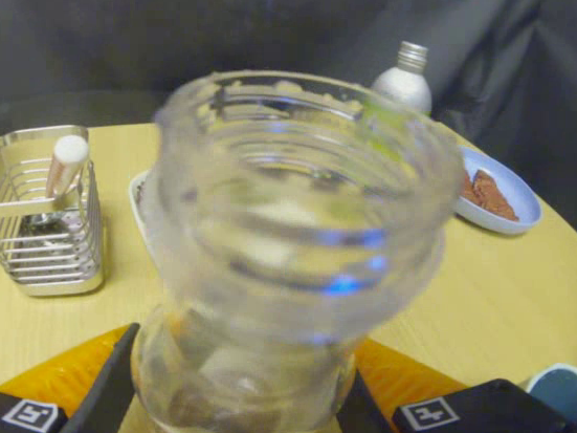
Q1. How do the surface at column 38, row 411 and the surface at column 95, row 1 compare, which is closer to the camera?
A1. the surface at column 38, row 411

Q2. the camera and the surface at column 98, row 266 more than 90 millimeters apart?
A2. yes

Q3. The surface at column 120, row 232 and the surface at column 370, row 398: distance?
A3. 246 millimeters

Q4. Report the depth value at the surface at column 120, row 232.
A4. 264 millimeters

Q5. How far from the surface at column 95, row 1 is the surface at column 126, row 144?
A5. 309 millimeters

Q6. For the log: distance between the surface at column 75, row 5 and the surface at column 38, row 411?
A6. 610 millimeters

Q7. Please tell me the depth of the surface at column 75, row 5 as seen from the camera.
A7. 370 millimeters

